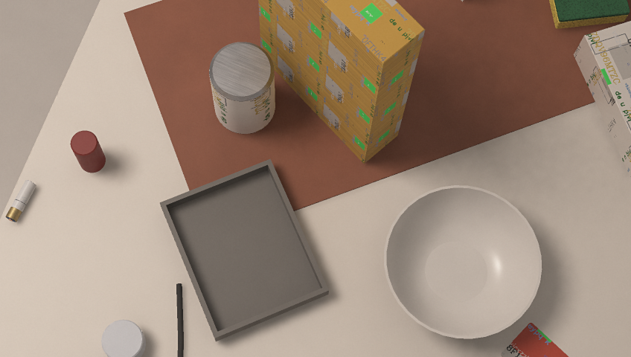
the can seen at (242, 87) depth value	1.24 m
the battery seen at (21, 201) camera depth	1.30 m
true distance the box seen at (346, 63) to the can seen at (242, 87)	0.15 m
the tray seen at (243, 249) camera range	1.29 m
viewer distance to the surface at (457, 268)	1.29 m
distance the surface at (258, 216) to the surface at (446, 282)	0.23 m
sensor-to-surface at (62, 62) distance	2.13 m
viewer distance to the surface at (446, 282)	1.29 m
